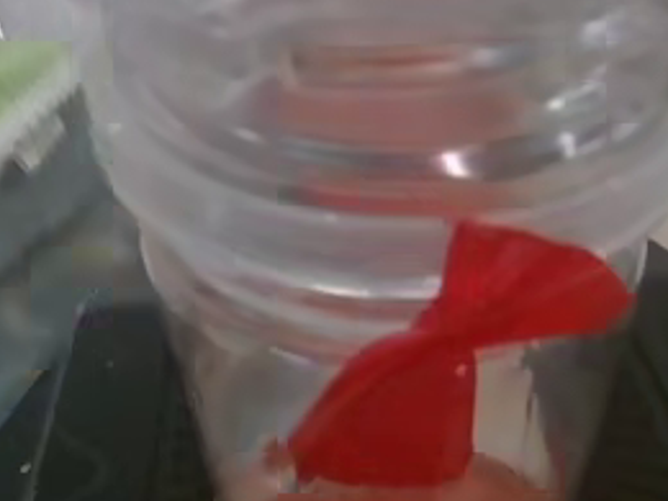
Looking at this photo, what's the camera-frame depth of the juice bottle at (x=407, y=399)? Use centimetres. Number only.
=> 6.4
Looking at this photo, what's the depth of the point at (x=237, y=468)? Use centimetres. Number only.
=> 7.2
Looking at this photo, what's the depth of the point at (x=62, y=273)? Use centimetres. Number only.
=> 33.8
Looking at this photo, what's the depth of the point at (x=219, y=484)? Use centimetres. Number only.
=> 7.4
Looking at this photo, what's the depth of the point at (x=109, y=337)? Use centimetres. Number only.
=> 6.9
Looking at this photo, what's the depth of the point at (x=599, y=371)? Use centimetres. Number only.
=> 6.9
